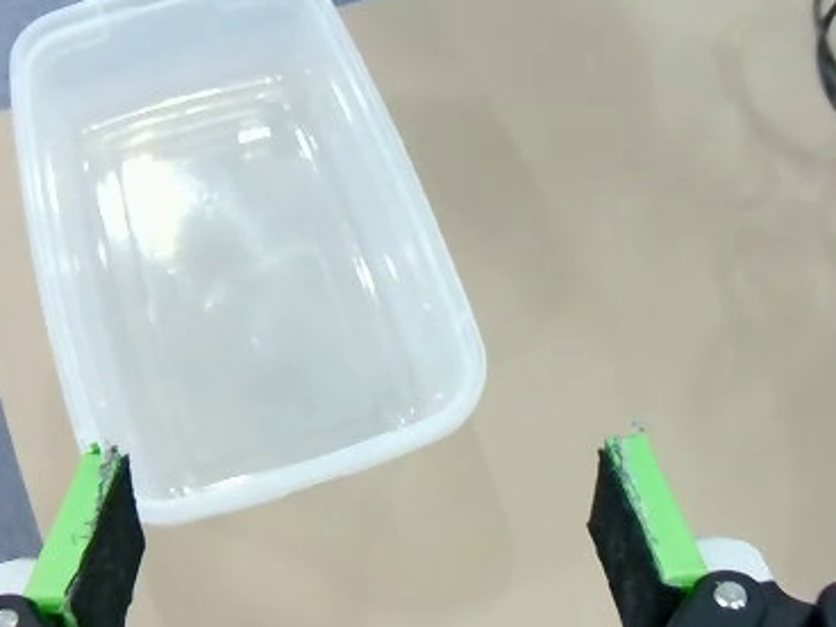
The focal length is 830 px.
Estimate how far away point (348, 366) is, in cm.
52.2
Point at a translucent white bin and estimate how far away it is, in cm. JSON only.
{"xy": [260, 314], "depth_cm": 53.3}
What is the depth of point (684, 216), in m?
0.60
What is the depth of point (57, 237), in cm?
43.7
